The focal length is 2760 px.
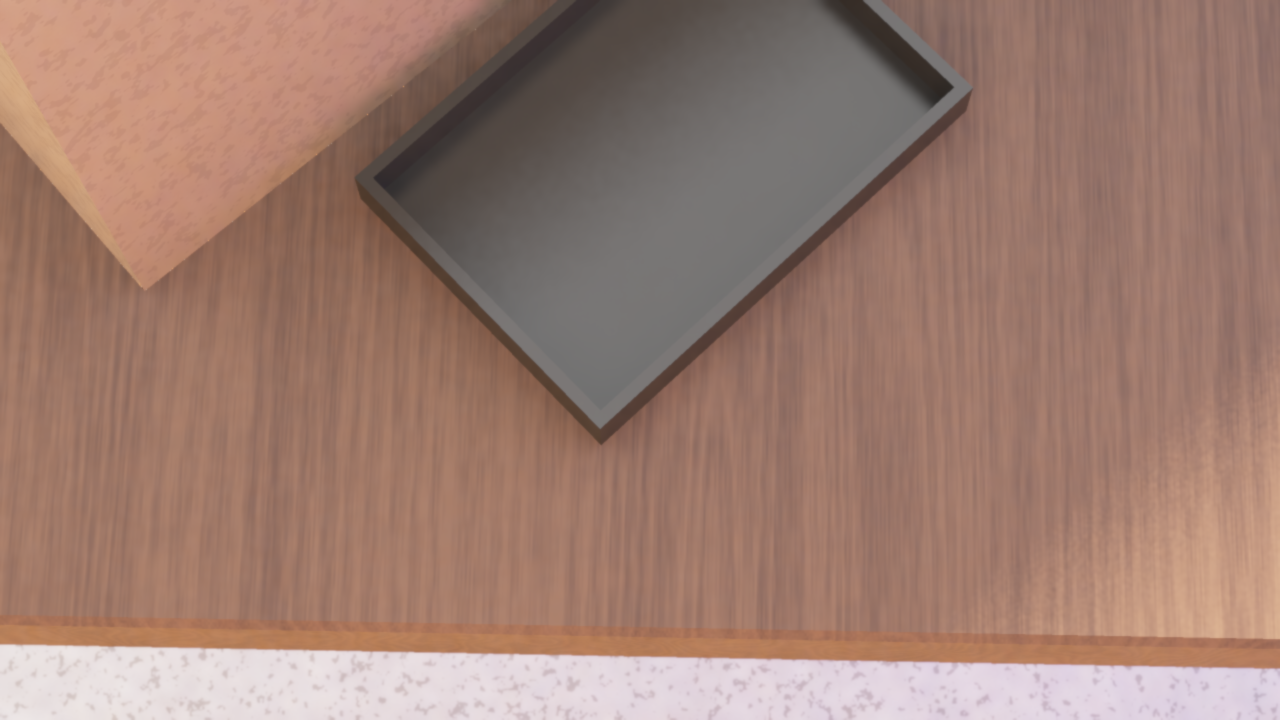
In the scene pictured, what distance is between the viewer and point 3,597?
25.09 inches

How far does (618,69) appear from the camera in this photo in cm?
67.0

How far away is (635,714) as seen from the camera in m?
1.32

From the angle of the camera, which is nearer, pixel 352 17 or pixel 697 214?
pixel 352 17

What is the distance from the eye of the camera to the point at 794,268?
65.9 cm

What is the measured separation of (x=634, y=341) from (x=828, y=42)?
8.9 centimetres

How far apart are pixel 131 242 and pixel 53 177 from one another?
1.29 inches

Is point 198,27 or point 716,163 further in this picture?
point 716,163

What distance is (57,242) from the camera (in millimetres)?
661

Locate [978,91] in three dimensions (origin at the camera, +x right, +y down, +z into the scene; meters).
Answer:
(0.082, -0.065, 0.671)

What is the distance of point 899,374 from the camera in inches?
25.65

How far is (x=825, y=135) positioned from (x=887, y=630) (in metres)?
0.12

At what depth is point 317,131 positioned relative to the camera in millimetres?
656

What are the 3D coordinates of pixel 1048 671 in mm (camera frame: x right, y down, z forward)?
(197, 150, 1328)

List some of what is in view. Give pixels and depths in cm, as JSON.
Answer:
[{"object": "tray", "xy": [654, 175], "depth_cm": 66.2}]

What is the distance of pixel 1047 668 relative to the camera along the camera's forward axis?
1329 millimetres

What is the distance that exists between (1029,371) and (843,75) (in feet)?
0.28
